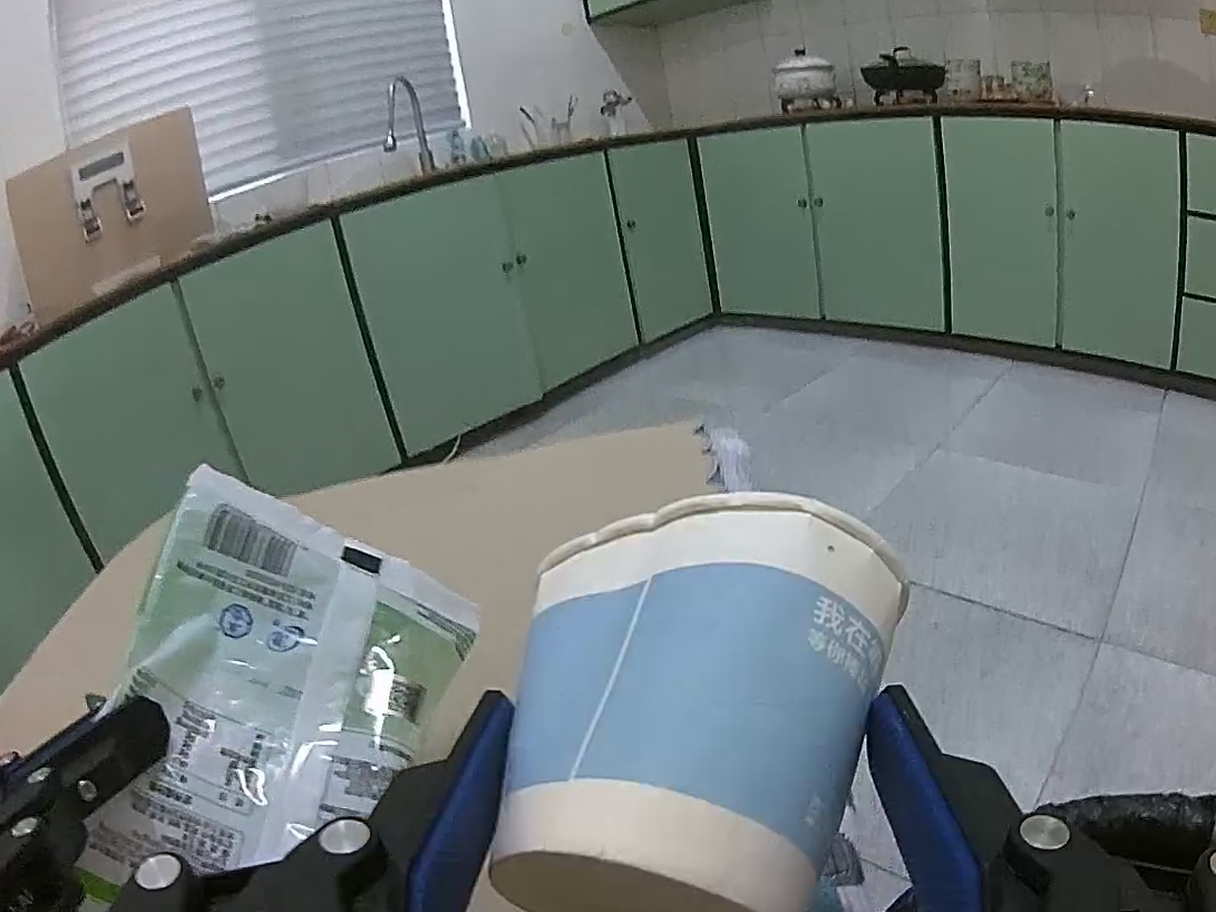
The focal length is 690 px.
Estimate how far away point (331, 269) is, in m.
1.44
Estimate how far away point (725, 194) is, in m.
2.29
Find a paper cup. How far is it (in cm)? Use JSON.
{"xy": [707, 646], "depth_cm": 10.7}
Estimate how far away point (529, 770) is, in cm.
9.9
